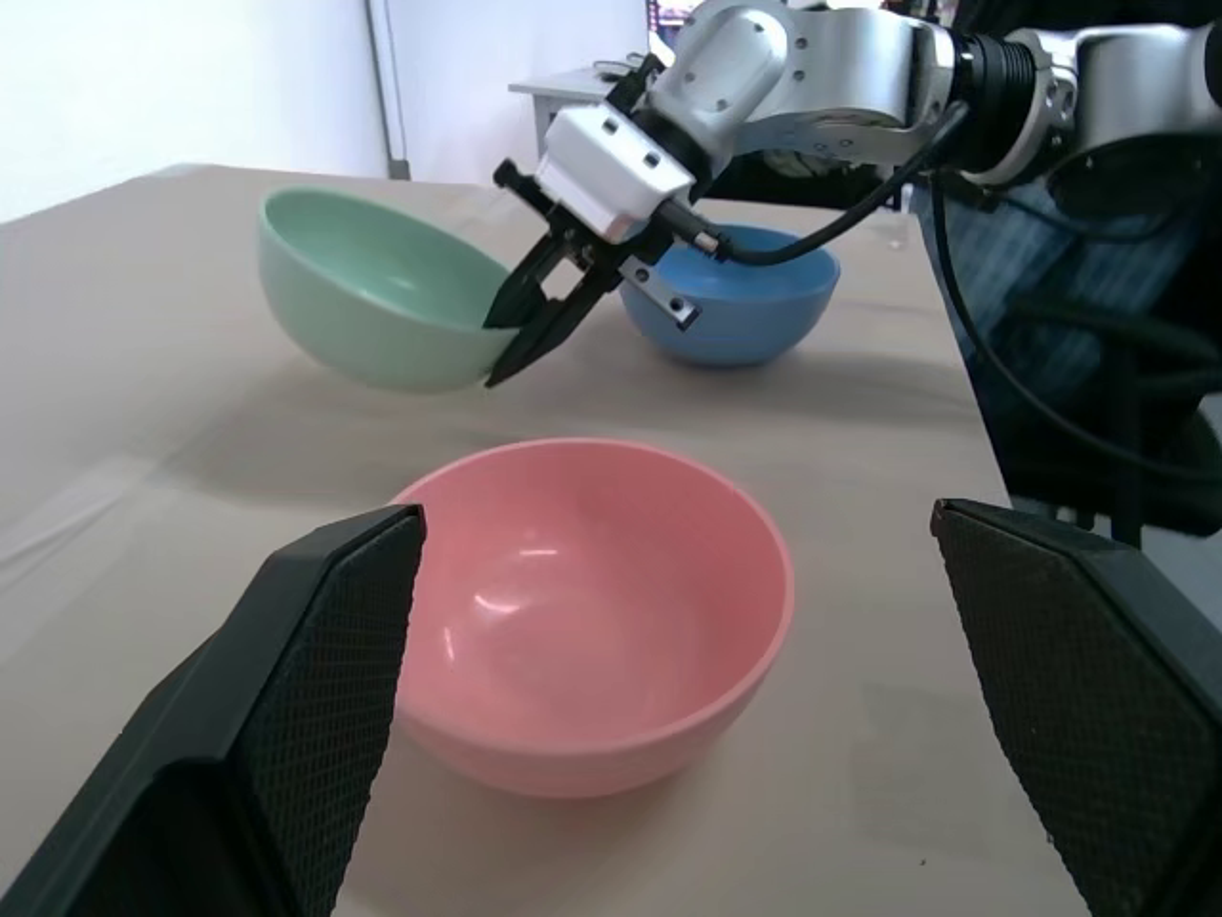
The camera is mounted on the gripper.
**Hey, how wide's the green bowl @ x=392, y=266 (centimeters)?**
Looks like 11.1 centimeters.

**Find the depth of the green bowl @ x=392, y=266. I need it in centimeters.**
About 40.5 centimeters.

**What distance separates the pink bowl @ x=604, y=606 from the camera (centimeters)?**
Its depth is about 27.1 centimeters.

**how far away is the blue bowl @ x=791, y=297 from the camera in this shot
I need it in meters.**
Somewhere near 0.417 meters.

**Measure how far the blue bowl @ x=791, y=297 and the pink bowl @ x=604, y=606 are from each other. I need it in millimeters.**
Straight line: 229 millimeters.

